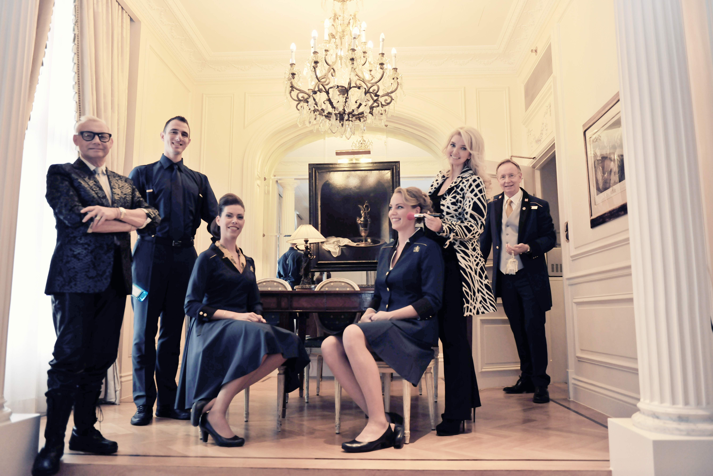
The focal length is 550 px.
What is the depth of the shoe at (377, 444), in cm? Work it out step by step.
Edges: (343, 442), (405, 436)
Actual span across the view ≈ 29.7 cm
Span in pixels = √((405 − 343)² + (442 − 436)²) = 62 px
Depth = focal length × actual span ÷ span in pixels = 550 × 29.7 ÷ 62 = 263.5 cm
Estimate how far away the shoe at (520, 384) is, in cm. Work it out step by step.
Edges: (502, 389), (534, 387)
Actual span across the view ≈ 26.5 cm
Span in pixels = √((534 − 502)² + (389 − 387)²) = 32 px
Depth = focal length × actual span ÷ span in pixels = 550 × 26.5 ÷ 32 = 455.5 cm
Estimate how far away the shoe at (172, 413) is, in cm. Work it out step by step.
Edges: (156, 410), (190, 414)
Actual span across the view ≈ 21.4 cm
Span in pixels = √((190 − 156)² + (414 − 410)²) = 34 px
Depth = focal length × actual span ÷ span in pixels = 550 × 21.4 ÷ 34 = 346.2 cm
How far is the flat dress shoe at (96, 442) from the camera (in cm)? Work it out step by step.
Edges: (70, 438), (117, 445)
Actual span across the view ≈ 23.5 cm
Span in pixels = √((117 − 70)² + (445 − 438)²) = 48 px
Depth = focal length × actual span ÷ span in pixels = 550 × 23.5 ÷ 48 = 269.3 cm
